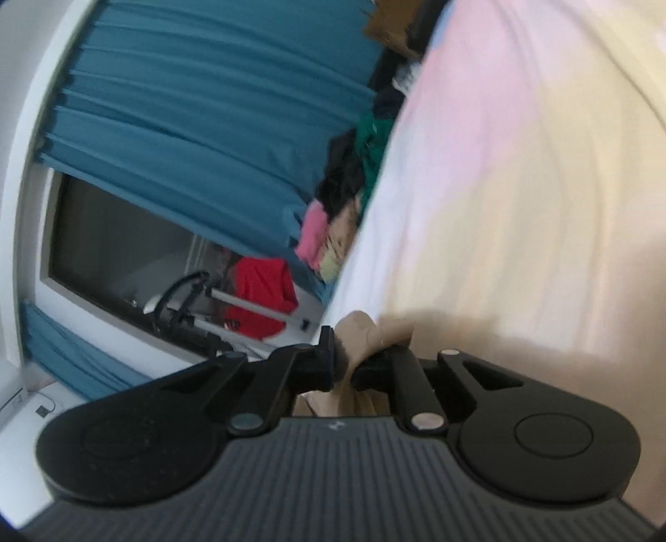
The z-distance from the camera to the surface at <120, 377> is 1.53 m.
Checking the surface at <301, 258> against the surface at <421, 47>, the one with less depth is the surface at <421, 47>.
The estimated depth of the surface at <512, 140> from the camera is 0.17 m.
Of the surface at <457, 165> and the surface at <119, 337>, the camera is farther from the surface at <119, 337>.
The distance between the lens and the surface at <277, 136> is 1.38 m.
Measured in 3D, the distance from the surface at <119, 337> to the surface at <120, 377> is 0.27 m.
